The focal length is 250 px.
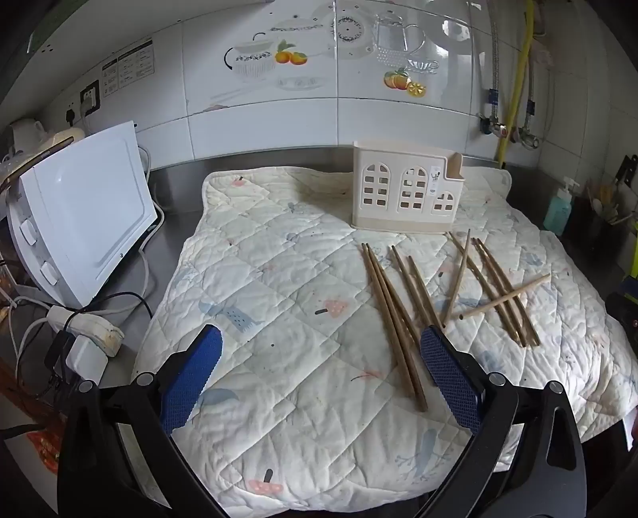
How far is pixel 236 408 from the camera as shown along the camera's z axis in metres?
0.182

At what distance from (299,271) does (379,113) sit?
0.389m

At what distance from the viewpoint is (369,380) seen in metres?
0.208

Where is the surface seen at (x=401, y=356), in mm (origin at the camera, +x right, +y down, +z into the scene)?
(80, 99, 223)

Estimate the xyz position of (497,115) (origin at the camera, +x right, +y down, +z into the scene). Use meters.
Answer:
(0.465, -0.376, 0.443)

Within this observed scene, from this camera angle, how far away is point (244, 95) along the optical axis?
415 millimetres

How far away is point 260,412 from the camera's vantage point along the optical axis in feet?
0.595

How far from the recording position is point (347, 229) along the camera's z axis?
0.423 metres

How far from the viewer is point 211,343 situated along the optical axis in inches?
3.84

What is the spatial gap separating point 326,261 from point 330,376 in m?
0.176

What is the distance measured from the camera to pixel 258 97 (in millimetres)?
422

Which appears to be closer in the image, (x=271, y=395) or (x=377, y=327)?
(x=271, y=395)

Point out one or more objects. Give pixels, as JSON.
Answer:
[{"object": "glossy lid", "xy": [88, 207]}]

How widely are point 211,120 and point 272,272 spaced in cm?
37.8

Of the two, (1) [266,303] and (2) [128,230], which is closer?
(1) [266,303]

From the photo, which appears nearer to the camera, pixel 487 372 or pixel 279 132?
pixel 487 372

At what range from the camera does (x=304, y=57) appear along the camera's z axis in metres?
0.376

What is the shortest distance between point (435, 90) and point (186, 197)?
2.102 ft
